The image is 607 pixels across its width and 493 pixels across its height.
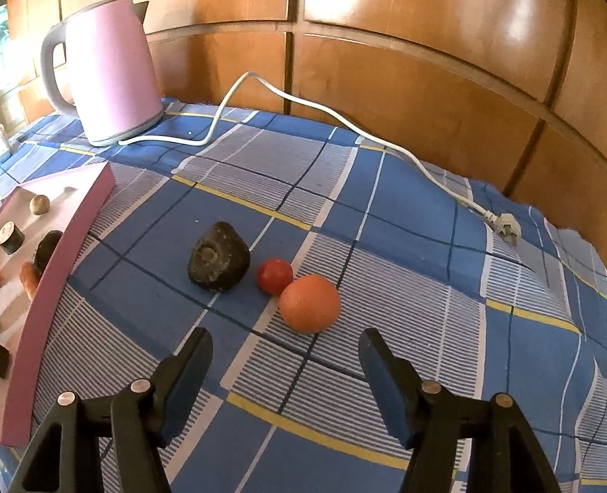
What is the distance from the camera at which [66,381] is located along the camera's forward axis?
11.6cm

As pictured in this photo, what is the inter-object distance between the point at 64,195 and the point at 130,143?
5.03 inches

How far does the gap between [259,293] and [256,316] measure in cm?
1.9

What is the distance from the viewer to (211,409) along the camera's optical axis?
133 mm

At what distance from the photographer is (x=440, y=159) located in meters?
0.366

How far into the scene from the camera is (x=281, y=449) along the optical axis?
12.3 cm

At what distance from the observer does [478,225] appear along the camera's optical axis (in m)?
0.237

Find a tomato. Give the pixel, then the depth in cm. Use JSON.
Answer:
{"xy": [275, 276], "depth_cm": 18.4}

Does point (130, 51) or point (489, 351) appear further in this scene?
point (130, 51)

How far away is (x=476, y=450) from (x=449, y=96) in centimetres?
39.3

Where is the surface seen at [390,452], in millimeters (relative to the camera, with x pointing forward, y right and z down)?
(125, 56, 124)

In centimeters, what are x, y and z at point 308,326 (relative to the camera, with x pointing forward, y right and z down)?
(15.8, 0.3, 4.8)

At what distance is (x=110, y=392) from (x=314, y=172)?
284 mm

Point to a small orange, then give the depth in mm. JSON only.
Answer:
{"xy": [309, 303], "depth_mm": 156}

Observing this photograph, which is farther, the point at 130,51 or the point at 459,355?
the point at 130,51

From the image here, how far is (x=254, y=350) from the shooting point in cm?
16.4

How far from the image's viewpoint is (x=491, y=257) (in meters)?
0.219

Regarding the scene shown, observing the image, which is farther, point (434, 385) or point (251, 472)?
point (251, 472)

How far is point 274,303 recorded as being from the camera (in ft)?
0.621
